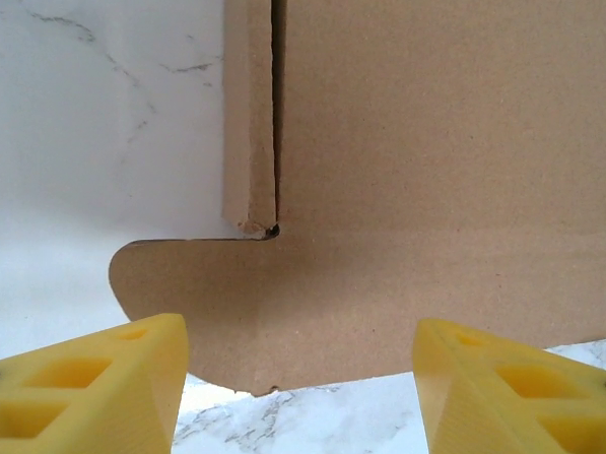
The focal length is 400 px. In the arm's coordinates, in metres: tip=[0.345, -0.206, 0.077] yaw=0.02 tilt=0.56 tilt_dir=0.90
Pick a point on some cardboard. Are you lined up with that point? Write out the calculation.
Cardboard: at (449, 141)
Where the gripper would land: (240, 274)
Error right in the picture ≈ 0.080 m
Error up in the picture ≈ 0.052 m
Picture right, in the arm's axes = (cos(yaw), sin(yaw)) = (cos(0.02), sin(0.02)) = (1.000, 0.020)
Picture up, in the arm's axes = (-sin(yaw), cos(yaw)) = (-0.020, 1.000)
Move = error right · picture right + error up · picture up = 0.080 · (1.000, 0.020) + 0.052 · (-0.020, 1.000) = (0.079, 0.054) m
Target = tip + move = (0.345, -0.206) + (0.079, 0.054) = (0.424, -0.152) m
Distance to move = √(0.079² + 0.054²) = 0.096 m
Lined up (within 0.02 m)? 0.096 ≥ 0.02, so no
